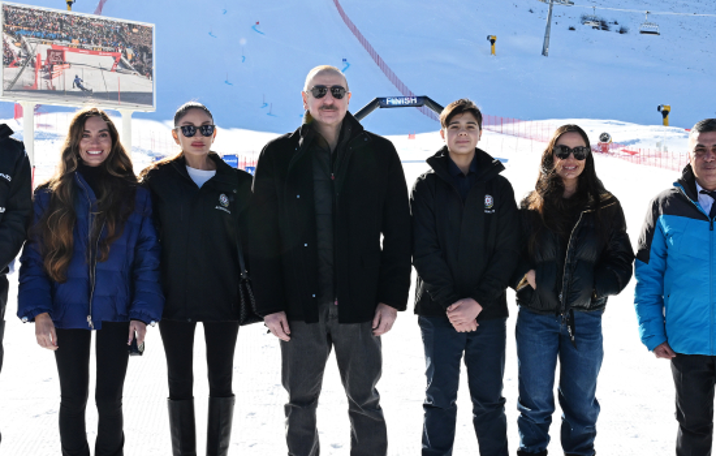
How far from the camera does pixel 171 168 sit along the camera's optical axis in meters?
3.41

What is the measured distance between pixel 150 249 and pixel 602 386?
3.21 m

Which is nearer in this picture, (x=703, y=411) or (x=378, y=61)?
(x=703, y=411)

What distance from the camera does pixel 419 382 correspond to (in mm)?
5088

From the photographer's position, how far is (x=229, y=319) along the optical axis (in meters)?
3.37

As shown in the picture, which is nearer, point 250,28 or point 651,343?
point 651,343

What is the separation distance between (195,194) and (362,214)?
80cm

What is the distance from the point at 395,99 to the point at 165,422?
1240 cm

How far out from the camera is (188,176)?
135 inches

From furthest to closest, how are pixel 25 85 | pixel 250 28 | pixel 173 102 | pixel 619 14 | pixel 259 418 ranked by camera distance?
pixel 619 14 > pixel 250 28 > pixel 173 102 > pixel 25 85 > pixel 259 418

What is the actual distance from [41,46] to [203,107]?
32.7 ft

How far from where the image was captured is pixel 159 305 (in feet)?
10.8

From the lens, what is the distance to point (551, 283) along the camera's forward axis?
329 cm

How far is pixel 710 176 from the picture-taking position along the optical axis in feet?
10.2

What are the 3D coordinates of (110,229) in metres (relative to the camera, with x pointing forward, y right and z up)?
(3.23, -1.09, -0.01)

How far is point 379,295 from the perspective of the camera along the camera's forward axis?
3.31 meters

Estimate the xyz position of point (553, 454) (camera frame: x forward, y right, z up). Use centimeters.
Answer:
(392, 106, -122)

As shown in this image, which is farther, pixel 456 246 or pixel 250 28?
pixel 250 28

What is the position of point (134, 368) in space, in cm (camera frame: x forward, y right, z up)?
(537, -162, -102)

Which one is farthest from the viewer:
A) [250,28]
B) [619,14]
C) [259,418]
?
[619,14]

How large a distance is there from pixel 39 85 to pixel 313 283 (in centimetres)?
1071

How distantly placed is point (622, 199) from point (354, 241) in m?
11.2

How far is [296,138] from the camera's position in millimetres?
3334
